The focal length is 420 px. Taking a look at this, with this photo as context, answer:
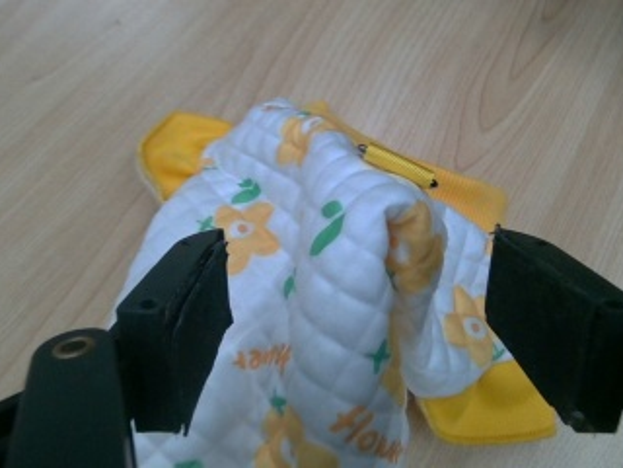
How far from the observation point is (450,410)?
0.152 meters

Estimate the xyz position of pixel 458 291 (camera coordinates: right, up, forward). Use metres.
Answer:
(0.054, -0.021, 0.155)

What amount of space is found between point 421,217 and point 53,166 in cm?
20.1

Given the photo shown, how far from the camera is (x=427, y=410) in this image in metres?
0.150

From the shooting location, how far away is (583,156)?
21.4 cm

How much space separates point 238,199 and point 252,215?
13 millimetres

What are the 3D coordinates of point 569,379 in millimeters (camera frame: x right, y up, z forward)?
(45, -25, 73)

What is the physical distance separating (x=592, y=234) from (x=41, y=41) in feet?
1.023

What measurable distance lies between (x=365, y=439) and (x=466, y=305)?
7.1 cm

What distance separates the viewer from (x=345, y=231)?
8.8cm

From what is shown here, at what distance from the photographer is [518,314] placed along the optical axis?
88 mm

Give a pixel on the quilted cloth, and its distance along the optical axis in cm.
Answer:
[320,293], 8.6 cm

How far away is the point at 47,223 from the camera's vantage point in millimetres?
204

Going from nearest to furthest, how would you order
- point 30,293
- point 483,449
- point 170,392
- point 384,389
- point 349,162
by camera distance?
point 170,392 → point 384,389 → point 349,162 → point 483,449 → point 30,293

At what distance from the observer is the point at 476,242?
16.5cm

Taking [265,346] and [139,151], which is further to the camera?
[139,151]

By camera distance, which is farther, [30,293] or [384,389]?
[30,293]

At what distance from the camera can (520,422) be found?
15.6cm
